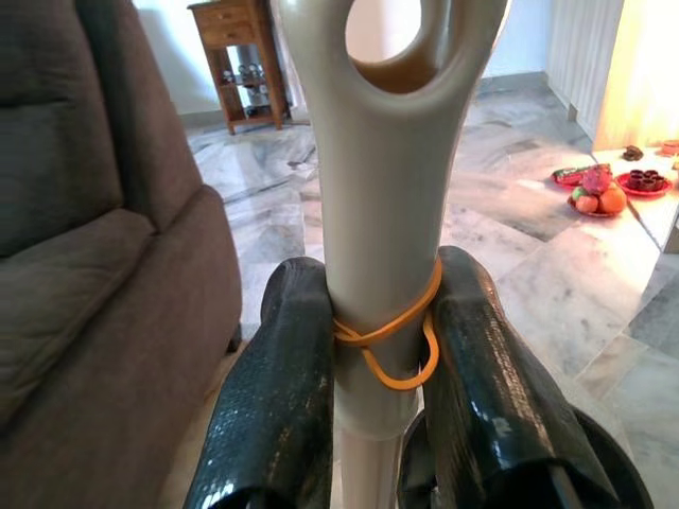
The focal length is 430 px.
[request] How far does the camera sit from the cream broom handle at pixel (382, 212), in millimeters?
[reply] 65 millimeters
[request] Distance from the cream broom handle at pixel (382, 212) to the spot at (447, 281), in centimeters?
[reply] 2.3 centimeters
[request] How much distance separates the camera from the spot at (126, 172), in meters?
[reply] 0.797 meters
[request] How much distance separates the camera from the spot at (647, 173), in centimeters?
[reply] 143.5 centimeters
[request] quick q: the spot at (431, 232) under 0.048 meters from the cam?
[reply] no
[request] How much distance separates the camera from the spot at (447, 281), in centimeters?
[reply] 8.0 centimeters
